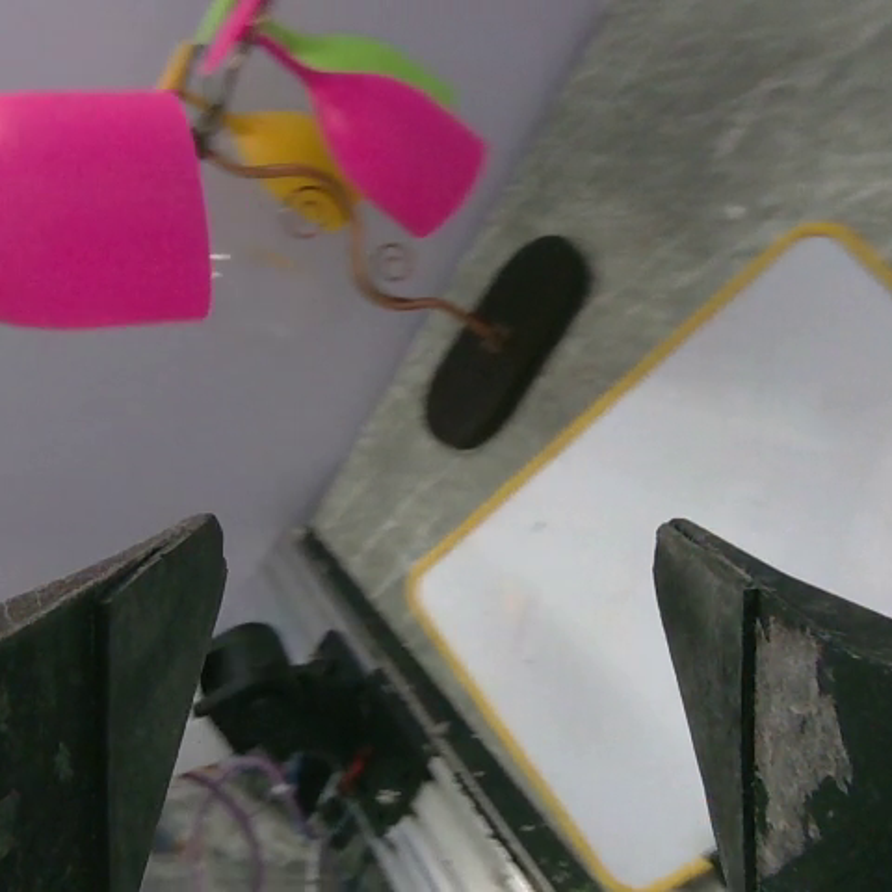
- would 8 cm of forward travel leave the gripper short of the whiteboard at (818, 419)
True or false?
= true
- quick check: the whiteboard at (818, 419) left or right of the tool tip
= right
